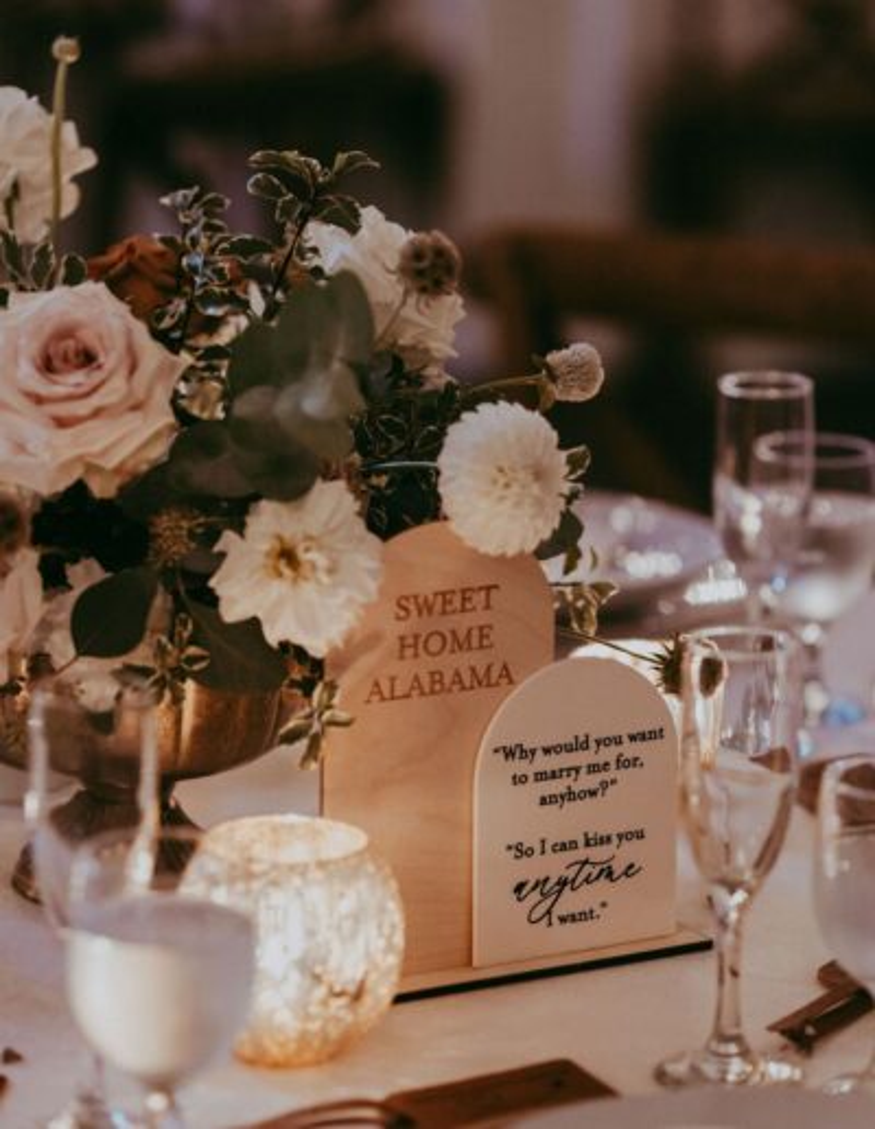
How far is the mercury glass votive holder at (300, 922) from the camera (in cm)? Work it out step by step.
Edges: (292, 814), (292, 1068)
Physical size ≈ 9.1 cm
Size in the image = 1068 - 814 = 254 px
Focal length ≈ 2980 px
Distance = focal length × physical size / size in the image = 2980 × 9.1 / 254 = 106.8 cm
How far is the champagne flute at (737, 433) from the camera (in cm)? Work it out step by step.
Edges: (745, 371), (738, 569)
Physical size ≈ 10.8 cm
Size in the image = √((745 - 738)² + (569 - 371)²) = 198 px
Distance = focal length × physical size / size in the image = 2980 × 10.8 / 198 = 162.5 cm
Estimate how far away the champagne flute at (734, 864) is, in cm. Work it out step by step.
Edges: (728, 627), (728, 1083)
Physical size ≈ 16.2 cm
Size in the image = 1083 - 627 = 456 px
Distance = focal length × physical size / size in the image = 2980 × 16.2 / 456 = 105.9 cm
